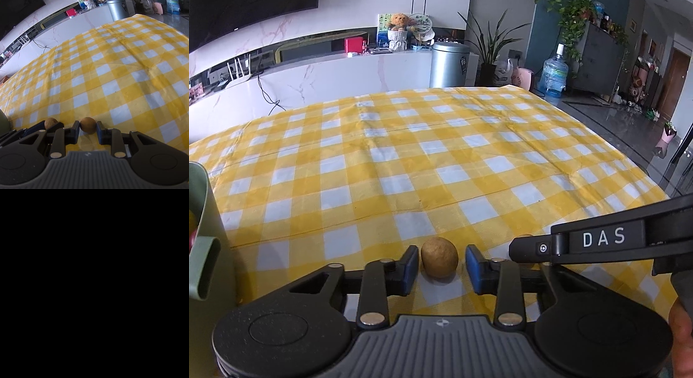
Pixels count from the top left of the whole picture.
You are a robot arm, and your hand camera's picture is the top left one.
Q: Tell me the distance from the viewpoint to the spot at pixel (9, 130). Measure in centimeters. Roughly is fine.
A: 22
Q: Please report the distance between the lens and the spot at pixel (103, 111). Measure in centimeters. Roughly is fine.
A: 18
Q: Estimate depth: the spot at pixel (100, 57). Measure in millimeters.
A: 266
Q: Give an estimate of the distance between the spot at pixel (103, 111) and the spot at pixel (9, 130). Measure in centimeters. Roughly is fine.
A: 26
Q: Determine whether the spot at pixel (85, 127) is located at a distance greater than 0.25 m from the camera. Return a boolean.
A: false
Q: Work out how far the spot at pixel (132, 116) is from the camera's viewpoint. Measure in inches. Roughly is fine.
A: 6
